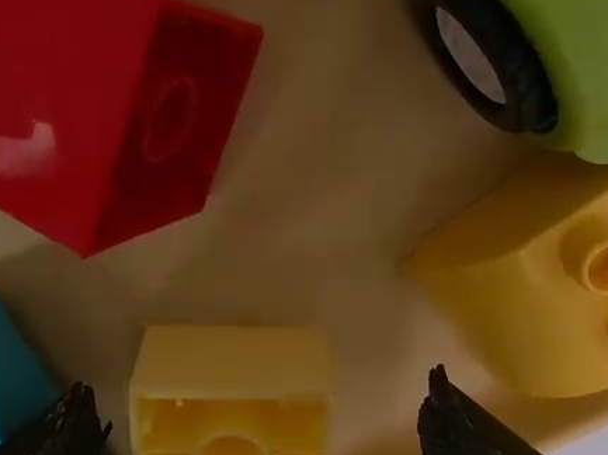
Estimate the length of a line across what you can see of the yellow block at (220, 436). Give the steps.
True size ≈ 3.2 cm
Endpoints: (131, 436), (327, 436)
Size in pixels = 327 − 131 = 196 px
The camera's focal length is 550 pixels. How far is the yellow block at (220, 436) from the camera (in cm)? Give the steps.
Distance from the camera = focal length × true size ÷ size in pixels = 550 × 3.2 ÷ 196 = 9.0 cm
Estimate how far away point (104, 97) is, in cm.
6.4
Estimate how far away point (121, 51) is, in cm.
6.2
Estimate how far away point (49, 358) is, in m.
0.110
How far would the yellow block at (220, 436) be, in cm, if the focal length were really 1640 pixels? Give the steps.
Distance from the camera = focal length × true size ÷ size in pixels = 1640 × 3.2 ÷ 196 = 26.8 cm
